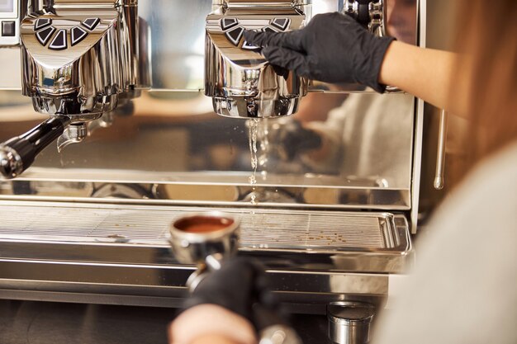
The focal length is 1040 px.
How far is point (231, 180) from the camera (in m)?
1.60
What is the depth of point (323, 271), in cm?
139.2
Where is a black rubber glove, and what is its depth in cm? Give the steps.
Location: (327, 50)
Endpoints: (246, 39), (383, 57)
Size in pixels = sqrt((383 - 246)**2 + (57 - 39)**2) = 138 px
Actual size ~ 18.4 cm
Distance = focal length * actual size / size in pixels = 1040 * 18.4 / 138 = 138.7 cm
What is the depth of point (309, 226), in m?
1.51
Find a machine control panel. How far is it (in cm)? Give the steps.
Location: (241, 25)
Endpoints: (224, 31), (290, 23)
Size in pixels = sqrt((290 - 224)**2 + (31 - 23)**2) = 66 px
Actual size ~ 9.1 cm
Distance = focal length * actual size / size in pixels = 1040 * 9.1 / 66 = 143.4 cm
